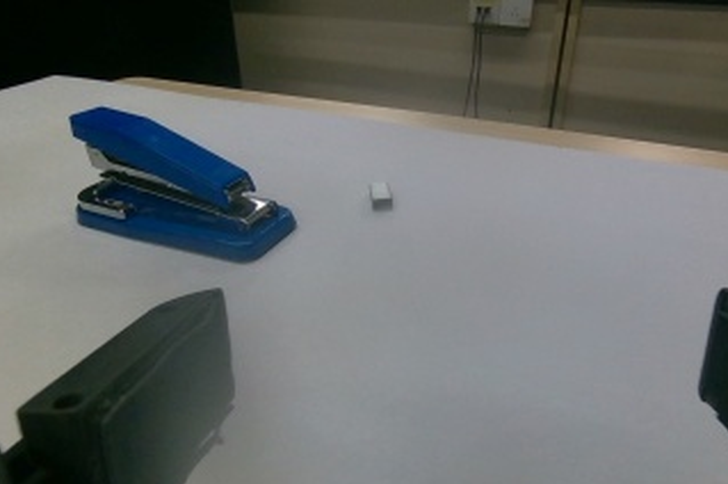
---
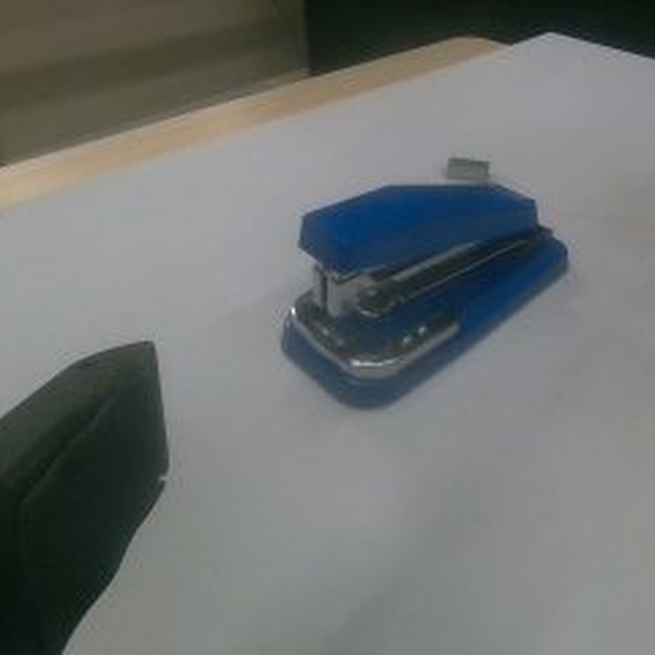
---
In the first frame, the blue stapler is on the left.
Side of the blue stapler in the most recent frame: right.
